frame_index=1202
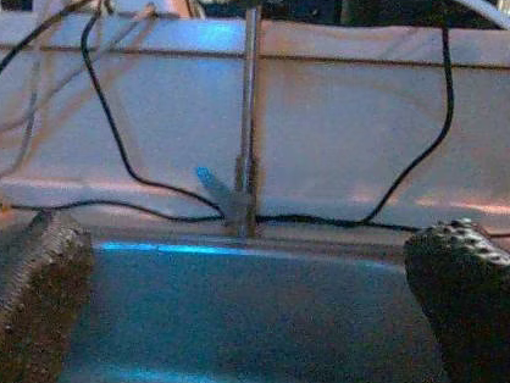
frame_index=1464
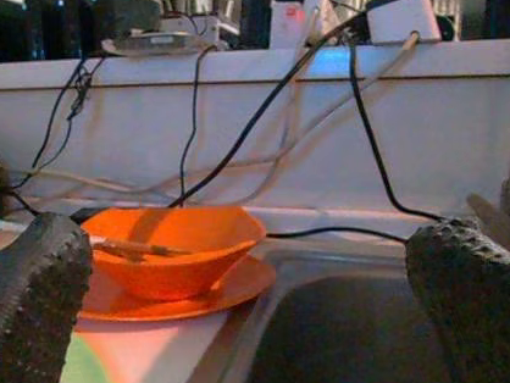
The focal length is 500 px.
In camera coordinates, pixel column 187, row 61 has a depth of 595 mm.
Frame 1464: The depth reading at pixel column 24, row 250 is 77 mm.
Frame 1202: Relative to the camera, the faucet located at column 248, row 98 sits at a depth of 514 mm.
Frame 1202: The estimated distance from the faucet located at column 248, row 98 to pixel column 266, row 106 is 47 mm.
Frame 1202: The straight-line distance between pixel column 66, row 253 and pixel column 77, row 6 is 513 mm.
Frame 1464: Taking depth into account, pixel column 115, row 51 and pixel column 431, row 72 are 364 mm apart.
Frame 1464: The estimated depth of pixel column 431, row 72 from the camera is 542 mm.
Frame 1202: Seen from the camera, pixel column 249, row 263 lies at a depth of 512 mm.
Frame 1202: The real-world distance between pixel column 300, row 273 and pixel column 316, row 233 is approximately 71 mm.
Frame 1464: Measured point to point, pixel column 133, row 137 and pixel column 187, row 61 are 125 mm apart.
